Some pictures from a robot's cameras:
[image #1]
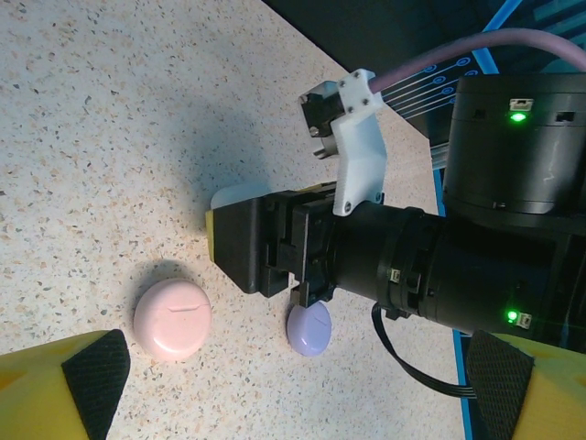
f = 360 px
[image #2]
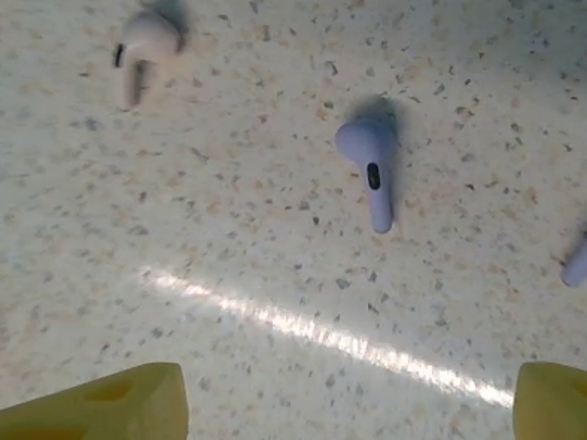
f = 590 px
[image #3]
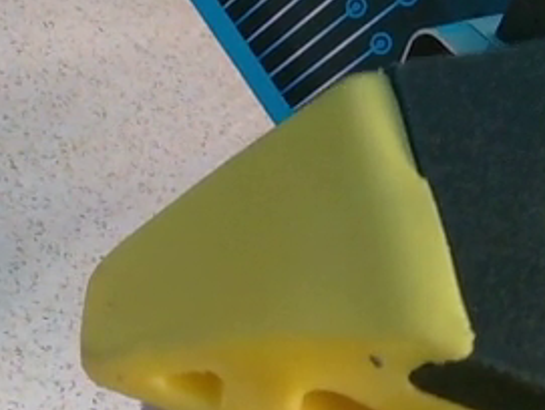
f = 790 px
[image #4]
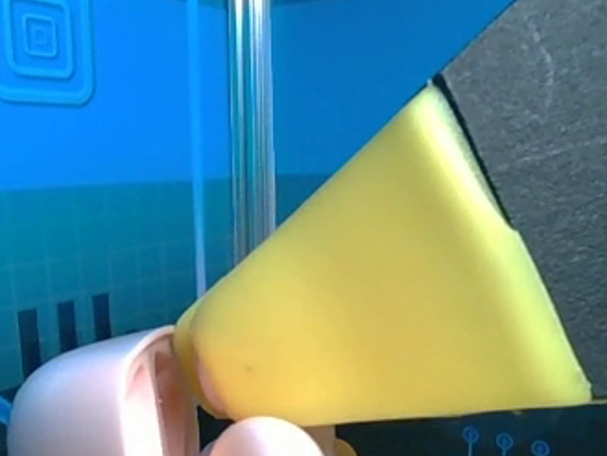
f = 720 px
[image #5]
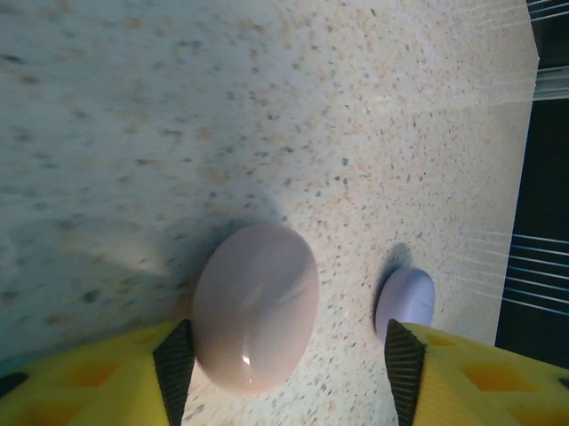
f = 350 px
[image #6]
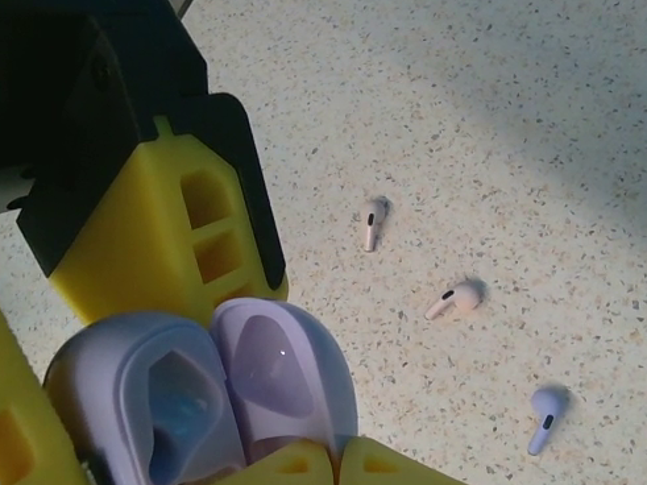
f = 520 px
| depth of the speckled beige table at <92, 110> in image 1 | 21.6 cm. |
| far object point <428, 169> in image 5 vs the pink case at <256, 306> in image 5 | Point <428, 169> in image 5. |
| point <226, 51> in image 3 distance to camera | 66.4 cm. |
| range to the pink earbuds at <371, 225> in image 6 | 32.0 cm. |
